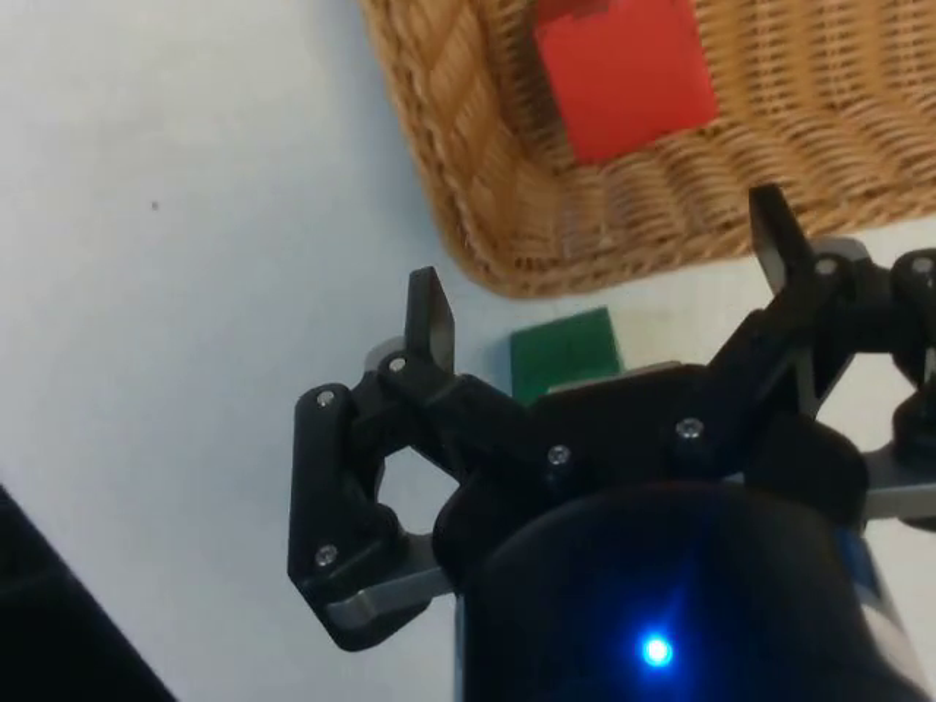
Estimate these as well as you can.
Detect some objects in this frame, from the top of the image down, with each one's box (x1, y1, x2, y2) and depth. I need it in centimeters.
brown wicker basket: [361, 0, 936, 297]; 34.5 cm
red block: [535, 0, 718, 162]; 28.9 cm
green block: [510, 309, 623, 405]; 40.3 cm

